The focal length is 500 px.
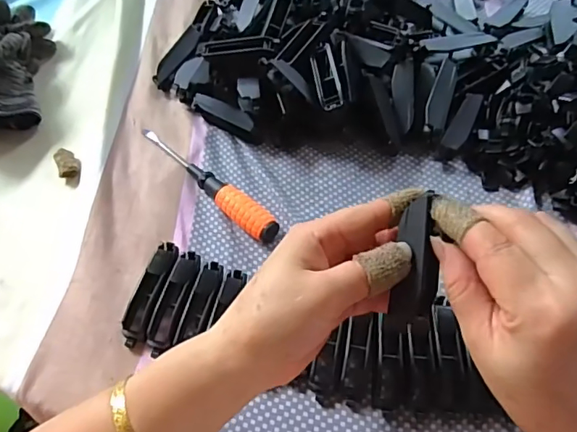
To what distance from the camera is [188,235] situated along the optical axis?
38.5 cm

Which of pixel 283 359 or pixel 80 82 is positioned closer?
pixel 283 359

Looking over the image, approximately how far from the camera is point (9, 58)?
1.531ft

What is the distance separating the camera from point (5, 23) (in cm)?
49.0

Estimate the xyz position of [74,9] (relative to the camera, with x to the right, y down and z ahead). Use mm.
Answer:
(-238, -230, 550)

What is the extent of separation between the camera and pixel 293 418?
0.309m

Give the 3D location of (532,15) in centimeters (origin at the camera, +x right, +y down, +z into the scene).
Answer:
(25.9, -21.3, 52.6)

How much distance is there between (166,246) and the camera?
365mm

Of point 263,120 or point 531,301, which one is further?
point 263,120

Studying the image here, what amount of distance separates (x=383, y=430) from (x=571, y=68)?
0.333 meters

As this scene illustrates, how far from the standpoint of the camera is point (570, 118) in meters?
0.394

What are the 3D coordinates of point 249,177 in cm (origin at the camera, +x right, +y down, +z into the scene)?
(-3.2, -3.2, 41.1)

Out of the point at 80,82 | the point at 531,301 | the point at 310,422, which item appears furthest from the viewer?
the point at 80,82

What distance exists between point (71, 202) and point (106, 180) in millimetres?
35

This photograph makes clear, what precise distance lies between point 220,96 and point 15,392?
284 millimetres

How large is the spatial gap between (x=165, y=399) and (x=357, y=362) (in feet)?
0.444

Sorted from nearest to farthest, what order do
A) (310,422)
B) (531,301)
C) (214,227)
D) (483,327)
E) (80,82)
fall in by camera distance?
(531,301) < (483,327) < (310,422) < (214,227) < (80,82)

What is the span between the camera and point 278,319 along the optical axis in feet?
0.756

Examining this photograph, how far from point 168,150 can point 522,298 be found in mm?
313

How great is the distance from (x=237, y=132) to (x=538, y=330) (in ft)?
0.986

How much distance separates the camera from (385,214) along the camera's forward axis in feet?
0.863

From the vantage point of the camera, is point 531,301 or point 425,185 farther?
point 425,185

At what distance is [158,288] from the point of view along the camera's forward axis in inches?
13.39
